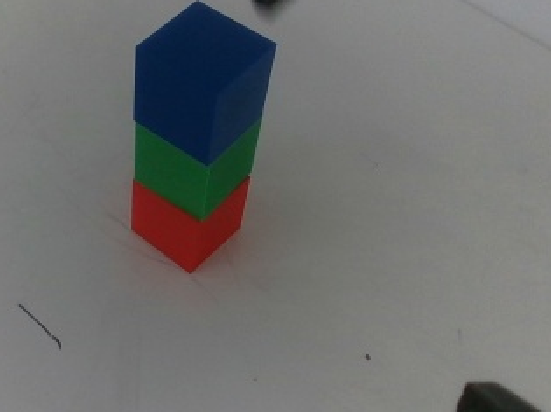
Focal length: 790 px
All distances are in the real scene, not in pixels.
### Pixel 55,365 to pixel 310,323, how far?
15.0 cm.

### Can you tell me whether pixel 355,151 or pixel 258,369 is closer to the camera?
Pixel 258,369.

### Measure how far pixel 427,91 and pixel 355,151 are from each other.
8.8 cm.

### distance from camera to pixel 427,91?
61.2 cm.

